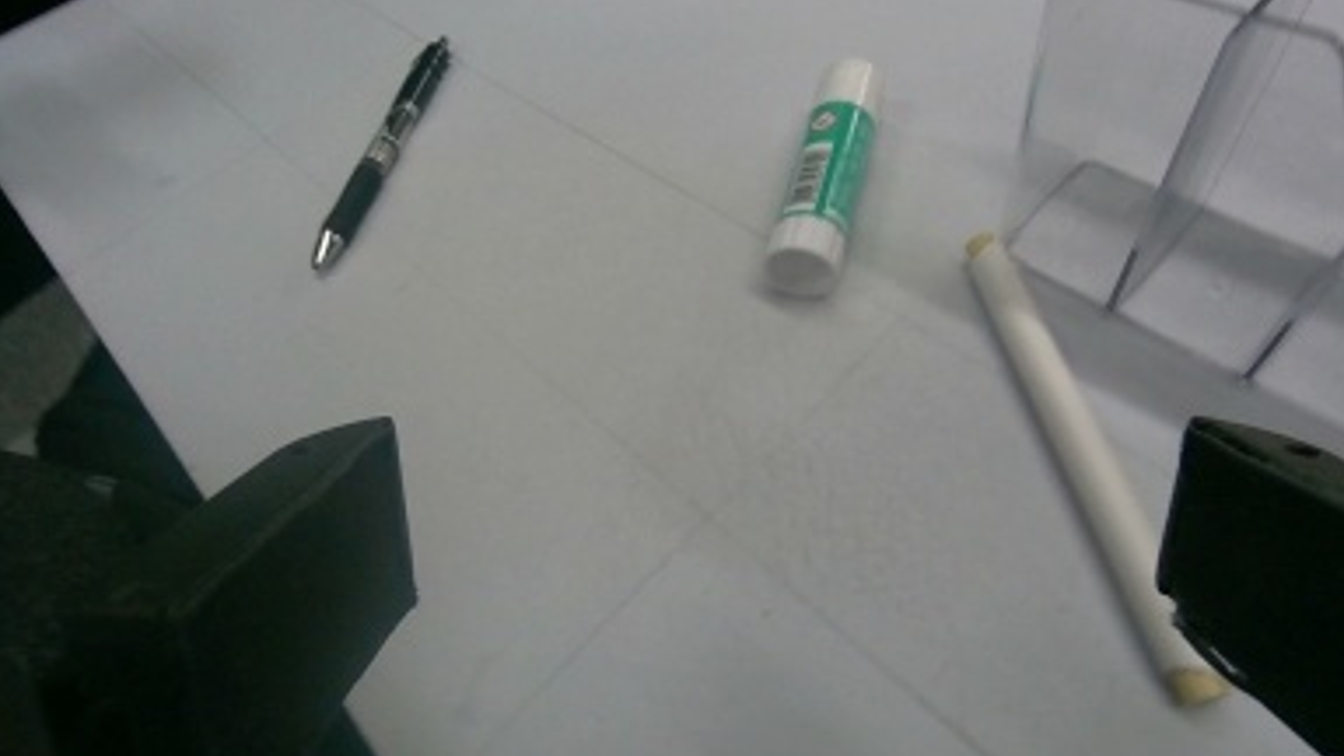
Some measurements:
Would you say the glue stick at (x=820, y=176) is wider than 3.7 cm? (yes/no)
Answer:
no
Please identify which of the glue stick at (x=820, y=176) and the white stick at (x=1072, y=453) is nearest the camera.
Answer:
the white stick
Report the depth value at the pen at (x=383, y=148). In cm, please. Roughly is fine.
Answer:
33 cm
